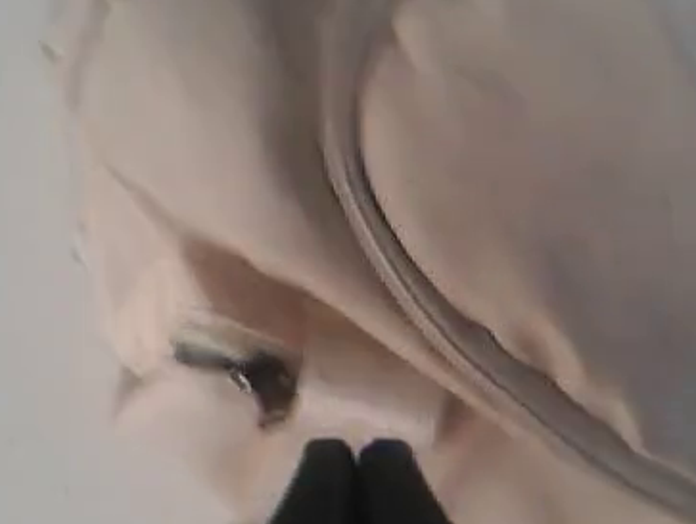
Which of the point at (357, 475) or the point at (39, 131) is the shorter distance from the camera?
the point at (357, 475)
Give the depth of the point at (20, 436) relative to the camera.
14.2 in
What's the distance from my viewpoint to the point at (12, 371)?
14.3 in
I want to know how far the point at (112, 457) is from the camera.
14.2 in
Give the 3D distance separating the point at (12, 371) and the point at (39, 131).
3.8 in
